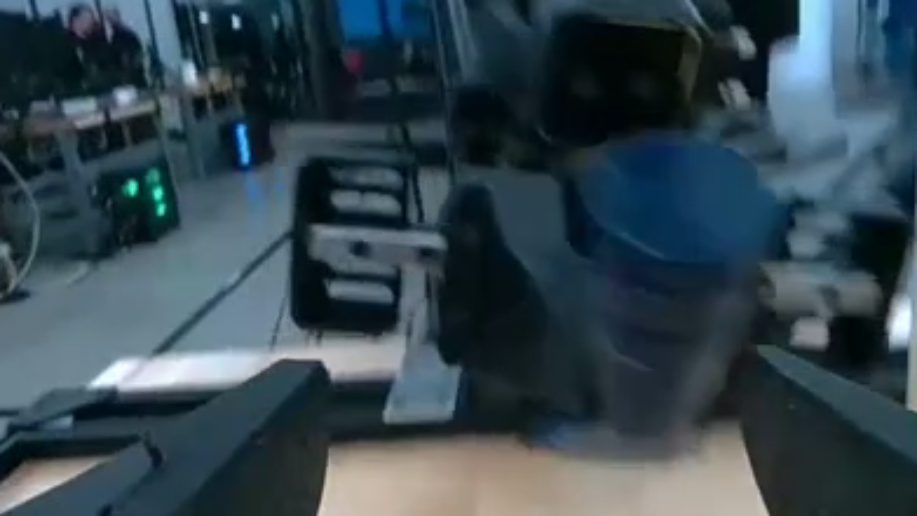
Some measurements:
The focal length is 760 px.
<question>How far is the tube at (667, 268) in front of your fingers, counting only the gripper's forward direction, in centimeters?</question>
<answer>About 2.4 cm.</answer>
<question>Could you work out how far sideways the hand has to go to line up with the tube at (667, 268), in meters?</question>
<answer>I'd say 0.025 m to the right.</answer>
